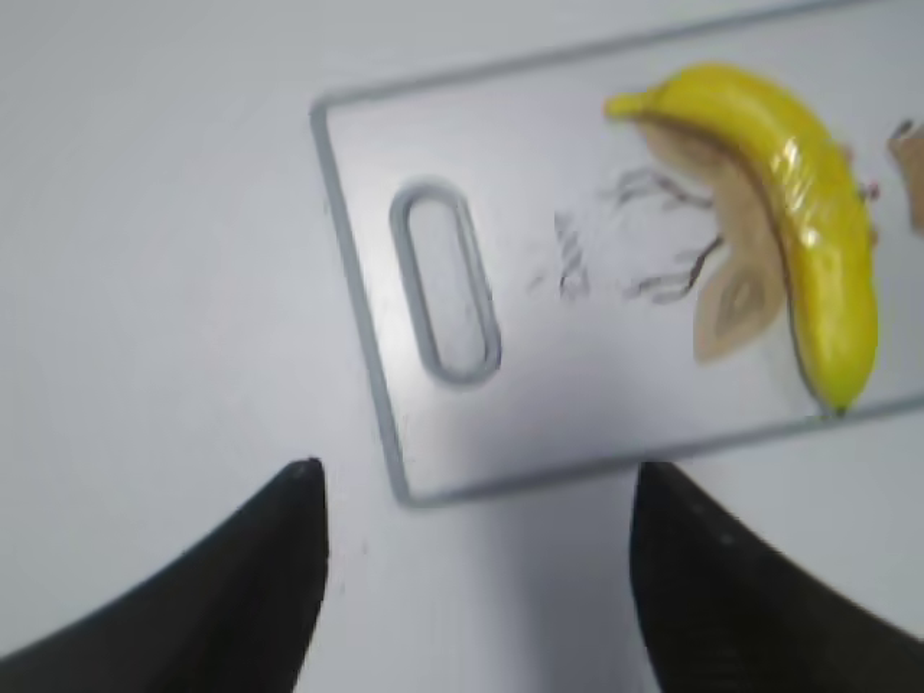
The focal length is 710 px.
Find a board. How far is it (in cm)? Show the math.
Location: (433, 462)
Endpoints: (613, 41), (695, 452)
Span in the image = sqrt((695 - 613)^2 + (452 - 41)^2) = 419 px
Physical span ≈ 21.7 cm
Depth = focal length * physical span / span in the image = 710 * 21.7 / 419 = 36.8 cm
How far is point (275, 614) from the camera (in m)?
0.093
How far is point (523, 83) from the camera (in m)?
0.375
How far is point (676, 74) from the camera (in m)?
0.366
